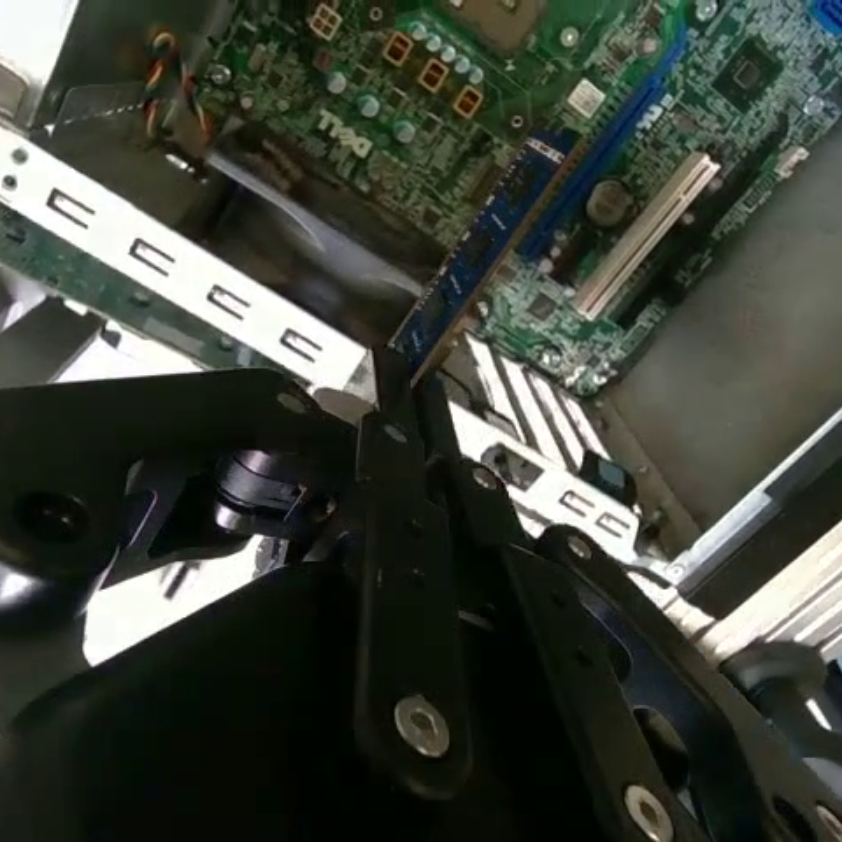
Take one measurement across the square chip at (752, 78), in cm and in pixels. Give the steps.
True size: about 2.1 cm
Opposite edges: (731, 60), (766, 90)
Size in pixels = sqrt((766 - 731)^2 + (90 - 60)^2) = 46 px
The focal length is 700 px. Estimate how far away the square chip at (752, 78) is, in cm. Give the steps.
Depth = focal length * true size / size in pixels = 700 * 2.1 / 46 = 32.0 cm
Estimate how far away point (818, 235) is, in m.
0.287
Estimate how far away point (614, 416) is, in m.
0.351
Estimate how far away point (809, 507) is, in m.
0.216
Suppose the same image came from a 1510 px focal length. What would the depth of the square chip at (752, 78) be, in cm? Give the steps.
Depth = focal length * true size / size in pixels = 1510 * 2.1 / 46 = 68.9 cm
